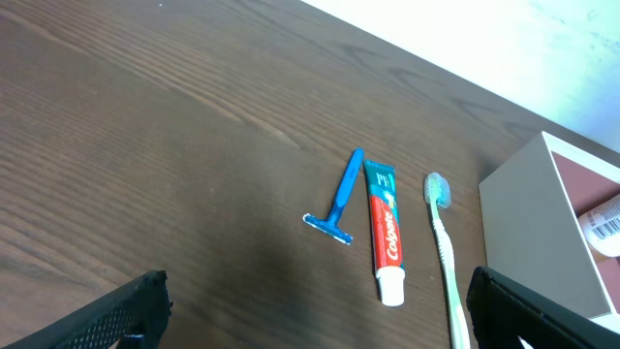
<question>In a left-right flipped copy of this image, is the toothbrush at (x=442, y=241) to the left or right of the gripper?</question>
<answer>Left.</answer>
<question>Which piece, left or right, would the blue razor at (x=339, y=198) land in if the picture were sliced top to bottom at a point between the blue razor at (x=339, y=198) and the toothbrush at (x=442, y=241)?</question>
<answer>Left.</answer>
